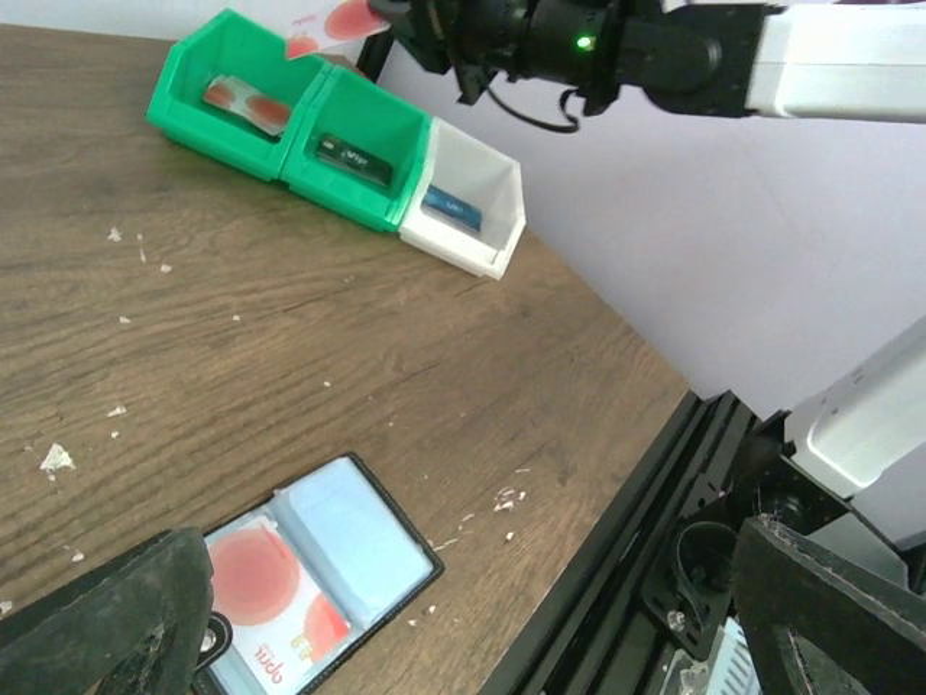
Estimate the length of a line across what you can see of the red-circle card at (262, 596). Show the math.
Real span: about 8.5 cm
Edges: (219, 538), (312, 665)
Span in pixels = sqrt((312 - 219)^2 + (665 - 538)^2) = 157 px
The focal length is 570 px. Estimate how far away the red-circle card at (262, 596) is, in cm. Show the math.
Distance from the camera = focal length * real span / span in pixels = 570 * 8.5 / 157 = 30.9 cm
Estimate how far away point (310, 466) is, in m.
0.383
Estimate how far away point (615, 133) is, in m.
0.728
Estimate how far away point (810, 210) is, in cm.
63.8
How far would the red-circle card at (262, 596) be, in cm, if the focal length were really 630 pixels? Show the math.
Distance from the camera = focal length * real span / span in pixels = 630 * 8.5 / 157 = 34.1 cm
